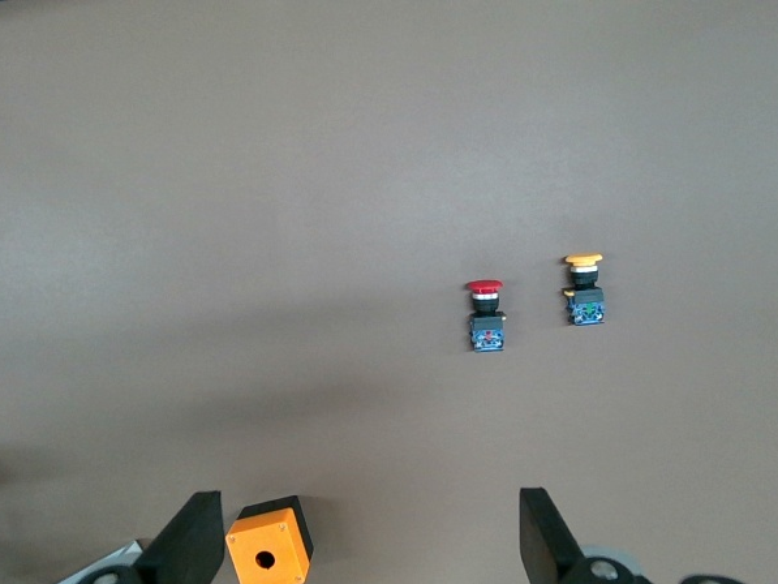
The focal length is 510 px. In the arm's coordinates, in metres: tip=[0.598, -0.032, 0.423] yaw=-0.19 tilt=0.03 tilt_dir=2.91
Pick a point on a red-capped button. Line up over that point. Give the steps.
Red-capped button: pixel (484, 287)
Spot straight below the gripper: (401, 324)
Error right in the image: about 0.091 m
Error up in the image: about 0.043 m
Image right, in the arm's axes = (cos(yaw), sin(yaw)) = (cos(-0.19), sin(-0.19)) = (0.982, -0.189)
Image up, in the arm's axes = (-sin(yaw), cos(yaw)) = (0.189, 0.982)
Move = error right * image right + error up * image up = 0.091 * (0.982, -0.189) + 0.043 * (0.189, 0.982) = (0.097, 0.025) m
Goal = tip + move = (0.598, -0.032) + (0.097, 0.025) = (0.695, -0.007) m
Distance to move = sqrt(0.097^2 + 0.025^2) = 0.100 m
Lined up before moving (within 0.02 m)? 0.100 >= 0.02, so no
